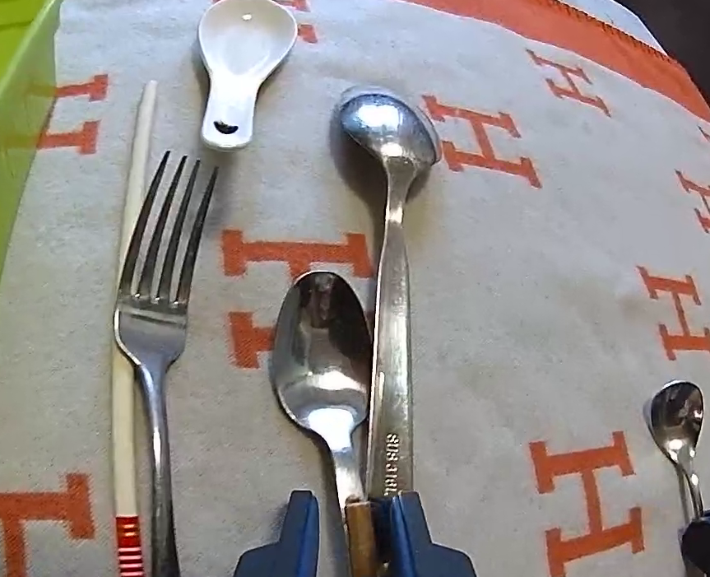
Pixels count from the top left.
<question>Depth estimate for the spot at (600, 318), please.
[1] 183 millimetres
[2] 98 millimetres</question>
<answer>1</answer>
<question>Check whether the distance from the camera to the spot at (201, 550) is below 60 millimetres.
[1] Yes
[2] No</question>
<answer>2</answer>
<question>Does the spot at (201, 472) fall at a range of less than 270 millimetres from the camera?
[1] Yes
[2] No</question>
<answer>1</answer>
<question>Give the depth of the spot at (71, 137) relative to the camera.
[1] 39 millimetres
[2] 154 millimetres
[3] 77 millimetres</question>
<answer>2</answer>
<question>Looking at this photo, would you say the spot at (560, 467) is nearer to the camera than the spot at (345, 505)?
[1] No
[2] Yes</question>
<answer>1</answer>
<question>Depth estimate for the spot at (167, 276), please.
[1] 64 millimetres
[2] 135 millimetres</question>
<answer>2</answer>
